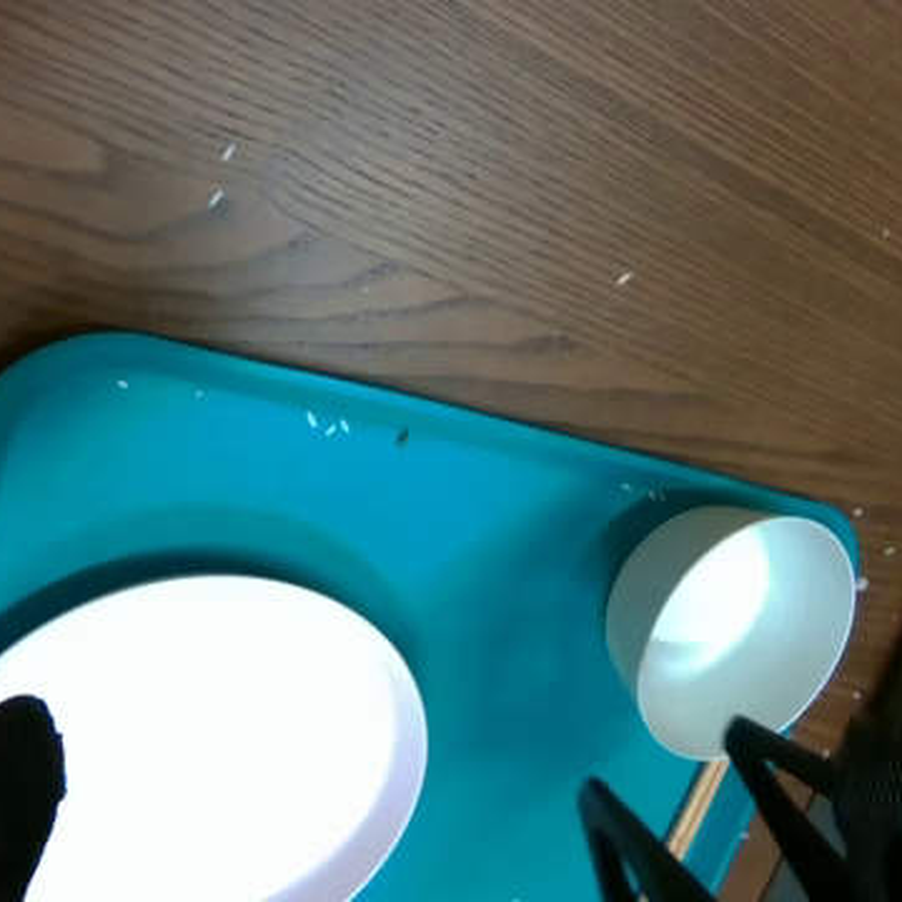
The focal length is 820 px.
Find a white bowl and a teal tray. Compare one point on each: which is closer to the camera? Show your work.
White bowl: pixel (730, 615), depth ≈ 39.8 cm
Teal tray: pixel (151, 467), depth ≈ 27.8 cm
Compare the depths: 27.8 < 39.8
Answer: teal tray
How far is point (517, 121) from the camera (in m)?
0.293
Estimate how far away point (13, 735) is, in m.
0.086
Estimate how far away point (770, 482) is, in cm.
39.6
